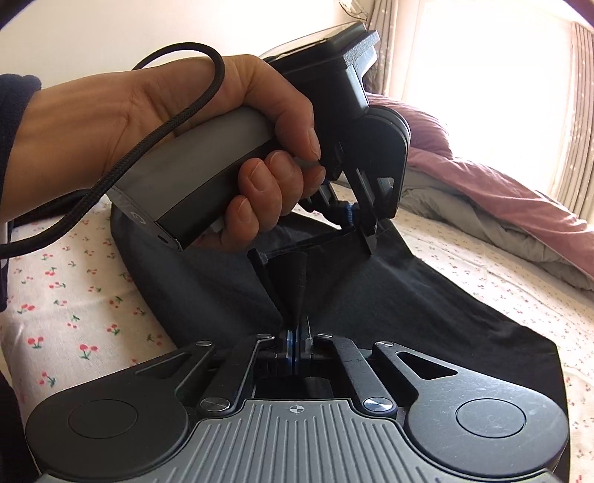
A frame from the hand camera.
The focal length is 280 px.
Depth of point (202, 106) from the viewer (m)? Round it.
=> 0.10 metres
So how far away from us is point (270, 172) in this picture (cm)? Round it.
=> 12 centimetres
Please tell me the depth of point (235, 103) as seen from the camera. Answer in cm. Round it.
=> 11 centimetres
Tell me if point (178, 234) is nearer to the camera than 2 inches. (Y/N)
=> N
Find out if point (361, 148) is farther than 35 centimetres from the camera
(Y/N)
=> N
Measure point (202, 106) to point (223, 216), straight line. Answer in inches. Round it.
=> 2 inches
